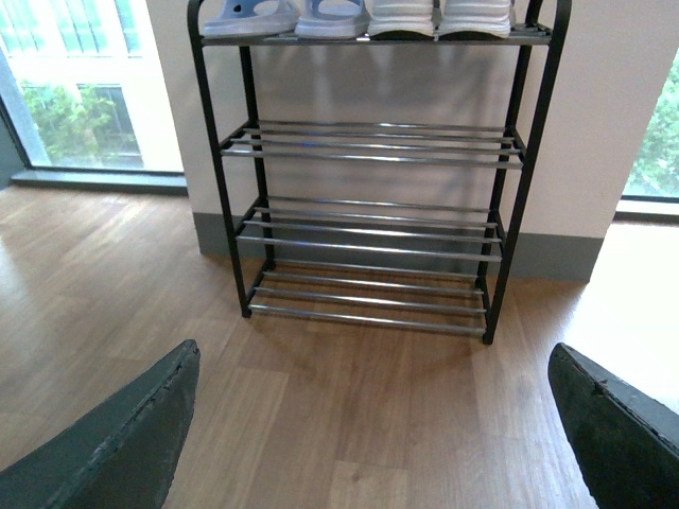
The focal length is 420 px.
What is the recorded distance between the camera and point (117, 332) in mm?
930

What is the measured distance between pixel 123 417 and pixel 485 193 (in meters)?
0.927

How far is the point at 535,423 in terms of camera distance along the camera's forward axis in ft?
2.304

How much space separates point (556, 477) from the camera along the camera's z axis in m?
0.626

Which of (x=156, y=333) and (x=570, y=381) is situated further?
(x=156, y=333)

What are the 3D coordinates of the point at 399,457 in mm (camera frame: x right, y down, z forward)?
(94, 313, 665)

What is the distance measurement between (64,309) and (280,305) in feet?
1.728

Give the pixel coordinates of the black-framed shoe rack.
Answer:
(372,223)

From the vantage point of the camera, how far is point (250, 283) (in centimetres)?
102.9

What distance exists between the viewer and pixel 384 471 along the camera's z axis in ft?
2.120

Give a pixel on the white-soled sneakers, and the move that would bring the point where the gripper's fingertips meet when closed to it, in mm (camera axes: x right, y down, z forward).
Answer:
(467, 19), offset (154, -328, 433)

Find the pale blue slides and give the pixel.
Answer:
(286, 18)

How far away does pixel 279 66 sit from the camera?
839mm

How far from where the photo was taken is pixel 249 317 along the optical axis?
3.107 ft

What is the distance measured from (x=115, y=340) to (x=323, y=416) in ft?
1.636

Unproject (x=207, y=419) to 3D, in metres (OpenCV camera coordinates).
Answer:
(-0.230, 0.277, 0.729)

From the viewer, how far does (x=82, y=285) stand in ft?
3.546

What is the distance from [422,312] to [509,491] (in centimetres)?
40.4

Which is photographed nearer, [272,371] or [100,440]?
[100,440]

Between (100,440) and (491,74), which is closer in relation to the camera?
(100,440)
